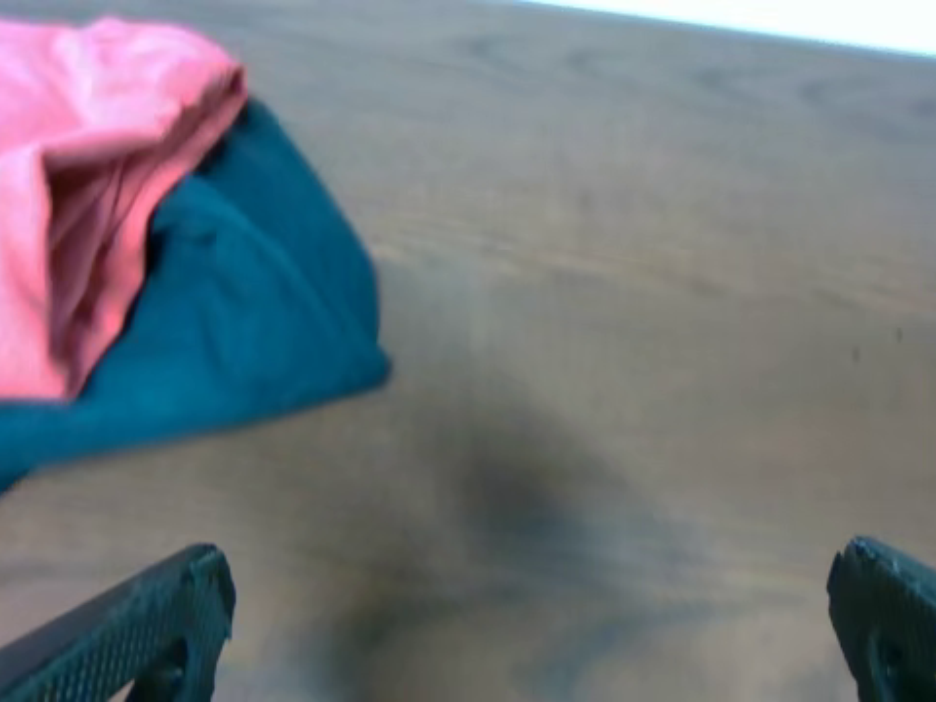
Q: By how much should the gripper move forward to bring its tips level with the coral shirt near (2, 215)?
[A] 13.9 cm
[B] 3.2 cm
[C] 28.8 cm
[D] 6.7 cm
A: [A]
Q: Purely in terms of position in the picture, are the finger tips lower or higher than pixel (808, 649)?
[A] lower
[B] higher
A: [B]
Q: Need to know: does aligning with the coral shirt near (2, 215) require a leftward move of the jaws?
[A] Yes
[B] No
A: [A]
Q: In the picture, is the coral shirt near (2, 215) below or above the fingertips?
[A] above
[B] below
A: [A]
